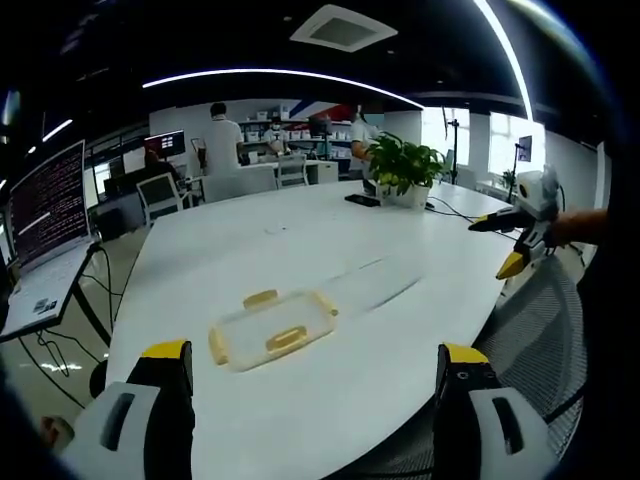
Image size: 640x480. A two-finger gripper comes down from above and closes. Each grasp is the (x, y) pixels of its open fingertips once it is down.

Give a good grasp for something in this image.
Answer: [[237, 311], [286, 299]]

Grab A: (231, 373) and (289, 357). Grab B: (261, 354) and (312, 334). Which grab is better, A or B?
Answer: B

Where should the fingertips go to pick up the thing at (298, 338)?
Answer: [[260, 354], [315, 337]]

